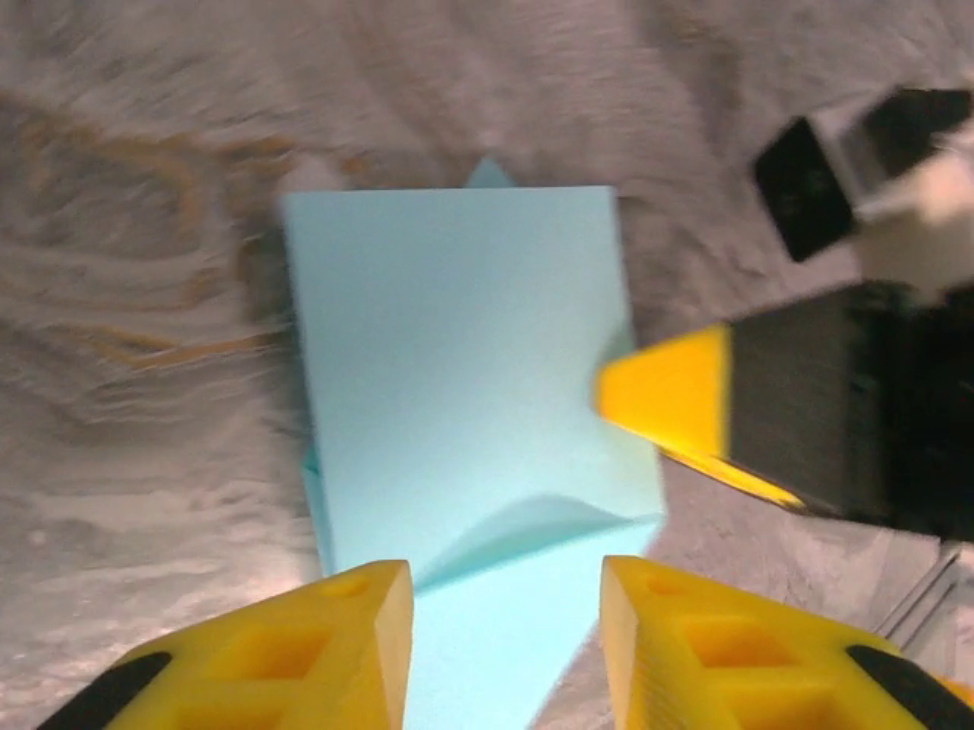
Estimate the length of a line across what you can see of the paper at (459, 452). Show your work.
Actual span ≈ 8.6 cm
Edge pixels: (304, 479), (613, 427)
Span in pixels = sqrt((613 - 304)^2 + (479 - 427)^2) = 313 px
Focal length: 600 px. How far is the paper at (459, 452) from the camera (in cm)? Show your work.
Depth = focal length * actual span / span in pixels = 600 * 8.6 / 313 = 16.5 cm
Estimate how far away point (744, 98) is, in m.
0.262
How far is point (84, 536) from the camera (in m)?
0.116
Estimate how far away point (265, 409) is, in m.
0.137
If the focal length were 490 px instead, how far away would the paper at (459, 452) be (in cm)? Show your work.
Depth = focal length * actual span / span in pixels = 490 * 8.6 / 313 = 13.5 cm
